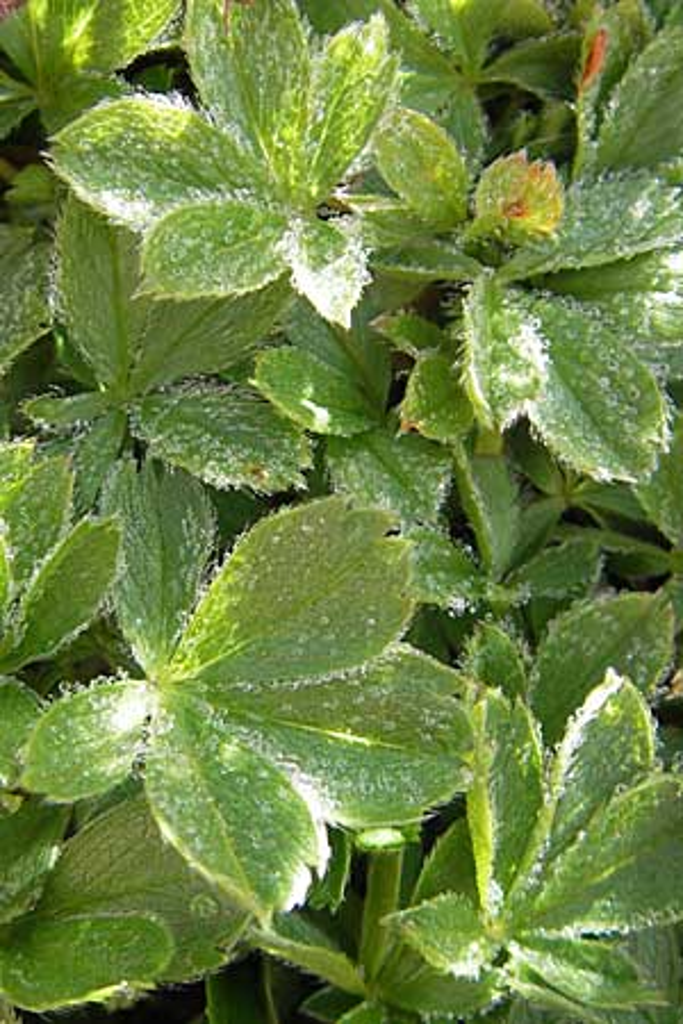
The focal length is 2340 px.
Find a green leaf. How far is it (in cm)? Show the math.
Position in the image: (360, 736)
Edge pixels: (194, 688), (470, 754)
Size in the image = √((470 - 194)² + (754 - 688)²) = 284 px
True size ≈ 2.0 cm
Depth = focal length × true size / size in the image = 2340 × 2.0 / 284 = 16.5 cm
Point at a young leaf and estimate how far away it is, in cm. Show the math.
Position in the image: (301, 597)
Edge pixels: (171, 665), (404, 544)
Size in the image = √((404 - 171)² + (665 - 544)²) = 263 px
True size ≈ 1.8 cm
Depth = focal length × true size / size in the image = 2340 × 1.8 / 263 = 16.0 cm
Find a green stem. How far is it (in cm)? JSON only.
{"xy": [379, 909], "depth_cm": 17.1}
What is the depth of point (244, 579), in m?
0.16
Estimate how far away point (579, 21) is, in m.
0.19
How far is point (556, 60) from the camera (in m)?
0.19
